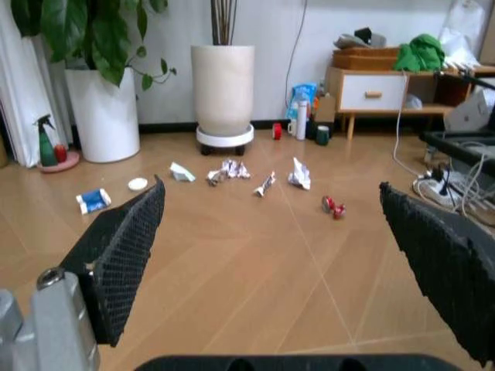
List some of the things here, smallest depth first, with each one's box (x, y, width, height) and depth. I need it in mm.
1. blue white wrapper: [76, 189, 35, 26]; 1112 mm
2. crumpled paper: [254, 172, 22, 25]; 1207 mm
3. white round lid: [128, 178, 20, 13]; 1278 mm
4. crumpled paper: [288, 158, 23, 32]; 1294 mm
5. crumpled paper: [169, 162, 27, 20]; 1348 mm
6. crumpled paper: [207, 159, 44, 27]; 1406 mm
7. green spray bottle: [35, 114, 23, 53]; 1423 mm
8. white plant pot: [191, 46, 63, 91]; 1456 mm
9. white plant pot: [65, 68, 75, 94]; 1464 mm
10. dark green cup: [316, 125, 13, 21]; 1767 mm
11. wooden tv cabinet: [326, 66, 169, 74]; 1781 mm
12. green cloth: [394, 34, 51, 38]; 1785 mm
13. white bottle: [296, 101, 12, 40]; 1827 mm
14. blue snack bag: [285, 83, 33, 36]; 1933 mm

